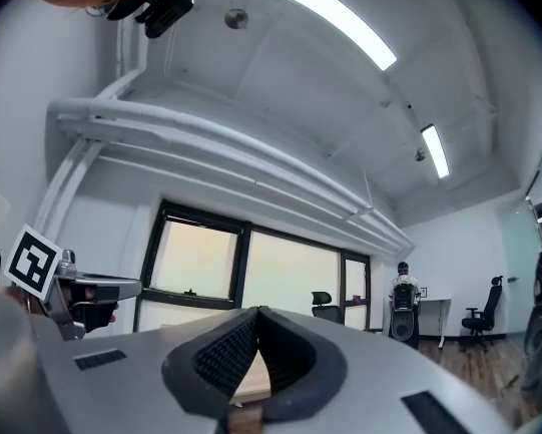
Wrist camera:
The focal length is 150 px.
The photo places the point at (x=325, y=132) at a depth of two hundred three centimetres.
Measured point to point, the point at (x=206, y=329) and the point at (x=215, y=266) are one hundred forty-six centimetres apart.
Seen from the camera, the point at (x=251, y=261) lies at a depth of one hundred fifty-eight centimetres.
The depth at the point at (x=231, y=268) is one hundred forty-three centimetres.
